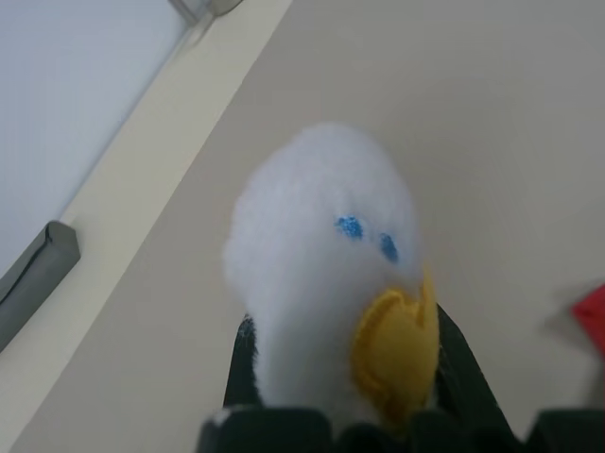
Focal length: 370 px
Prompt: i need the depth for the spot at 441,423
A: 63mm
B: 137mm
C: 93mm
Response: A

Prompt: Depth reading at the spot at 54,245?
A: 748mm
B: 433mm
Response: B

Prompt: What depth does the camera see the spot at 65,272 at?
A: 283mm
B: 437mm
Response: B

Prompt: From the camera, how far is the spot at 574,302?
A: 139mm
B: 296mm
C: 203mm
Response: A

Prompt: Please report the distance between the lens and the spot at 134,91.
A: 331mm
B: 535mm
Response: B

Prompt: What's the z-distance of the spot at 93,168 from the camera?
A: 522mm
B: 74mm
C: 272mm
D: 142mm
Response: A

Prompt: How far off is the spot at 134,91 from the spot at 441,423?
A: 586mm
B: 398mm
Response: A

